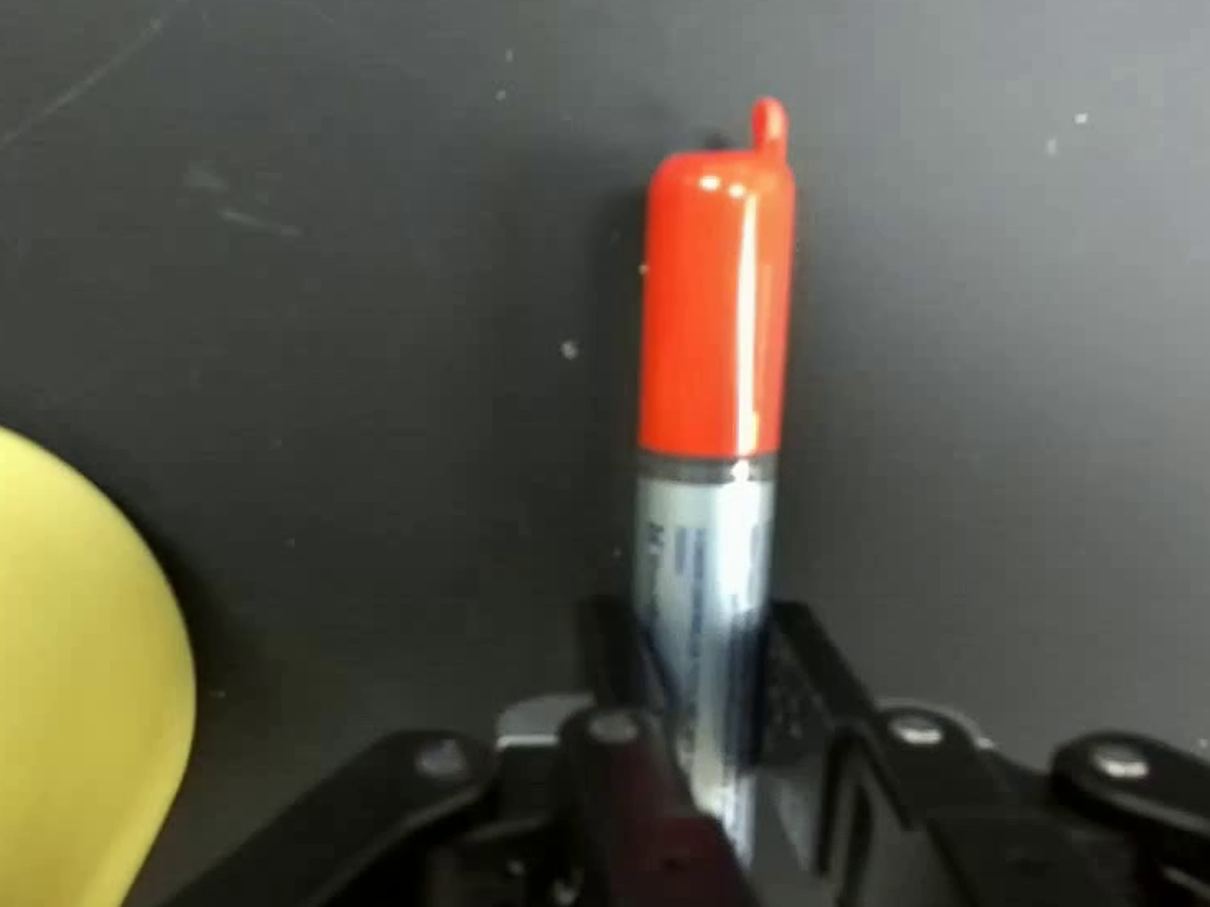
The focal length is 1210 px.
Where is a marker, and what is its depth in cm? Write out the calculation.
Pixel: (723, 190)
Edges: (638, 476), (772, 481)
Size in the image = √((772 - 638)² + (481 - 476)²) = 134 px
Actual size ≈ 1.7 cm
Distance = focal length · actual size / size in the image = 1210 · 1.7 / 134 = 15.4 cm
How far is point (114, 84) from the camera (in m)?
0.166
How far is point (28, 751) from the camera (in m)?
0.127
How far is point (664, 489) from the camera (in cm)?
15.8
